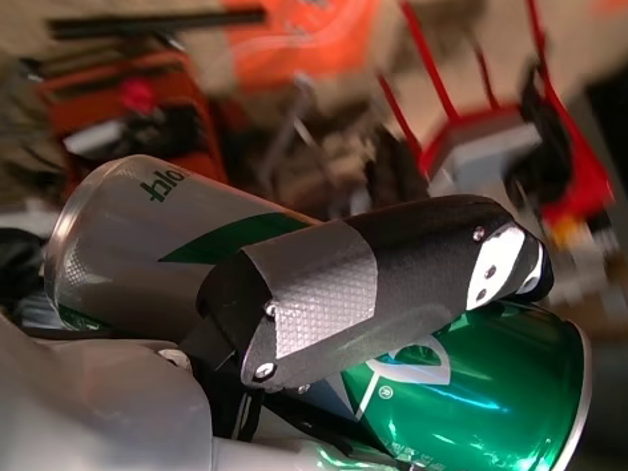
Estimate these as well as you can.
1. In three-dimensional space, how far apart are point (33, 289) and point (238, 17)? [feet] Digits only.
3.8
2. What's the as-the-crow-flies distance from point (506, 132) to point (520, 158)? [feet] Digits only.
0.6
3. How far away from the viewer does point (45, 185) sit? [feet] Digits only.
7.0
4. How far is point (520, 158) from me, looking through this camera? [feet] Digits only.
6.0
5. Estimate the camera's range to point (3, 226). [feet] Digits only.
5.3
